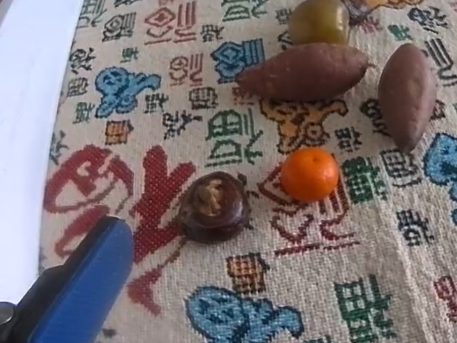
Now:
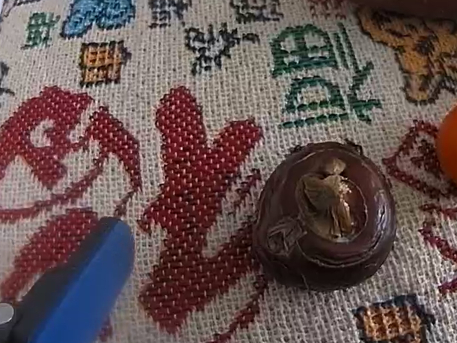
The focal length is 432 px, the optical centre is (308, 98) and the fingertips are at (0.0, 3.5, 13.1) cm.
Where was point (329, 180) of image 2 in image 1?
[208, 187]
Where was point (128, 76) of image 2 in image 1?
[130, 140]
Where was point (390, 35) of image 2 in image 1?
[278, 113]
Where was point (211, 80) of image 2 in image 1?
[173, 142]
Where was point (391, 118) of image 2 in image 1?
[266, 162]
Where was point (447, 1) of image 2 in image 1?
[307, 91]
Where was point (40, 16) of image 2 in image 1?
[83, 104]
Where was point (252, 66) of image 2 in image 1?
[195, 134]
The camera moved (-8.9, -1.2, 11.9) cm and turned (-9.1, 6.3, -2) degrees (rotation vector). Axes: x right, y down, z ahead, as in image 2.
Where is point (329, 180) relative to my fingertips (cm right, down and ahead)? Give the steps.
Same point in image 1: (208, 187)
Lens distortion: small
Corrected for the turn = (208, 187) rotated by (9.1, -6.3, 2) degrees = (157, 114)
Disparity in x = 157 - 329 = -172 px
Pixels from centre = 157 - 308 = -151 px
Depth = (focal length * move right - pixels from centre * move ahead) / disparity = (432 * (-8.9) - (-151) * 11.9) / (-172) = (-3844.8 - (-1796.9)) / (-172) = -2047.9 / (-172) = 11.9 cm
Right of the camera = (x - centre x) * depth / focal length = (329 - 308) * 11.9 / 432 = 0.6 cm
Down from the camera = (y - centre y) * depth / focal length = (180 - 98) * 11.9 / 432 = 2.3 cm
Offset = (right, down, depth) - fingertips = (0.6, 2.3, 11.9) - (0.0, 3.5, 13.1) = (0.6, -1.2, -1.2) cm
If I closed now, would that point be between the fingertips? maybe
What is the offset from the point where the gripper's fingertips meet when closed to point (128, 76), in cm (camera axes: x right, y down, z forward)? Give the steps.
Same point in image 1: (130, 140)
Lens distortion: too large to triangulate
Depth by eye ~ 15.9 cm
Right of the camera ~ -7.1 cm
Down from the camera ~ -0.9 cm
Offset = (right, down, depth) - fingertips = (-7.1, -0.9, 15.9) - (0.0, 3.5, 13.1) = (-7.1, -4.4, 2.8) cm
If I closed now, would that point be between the fingertips? no
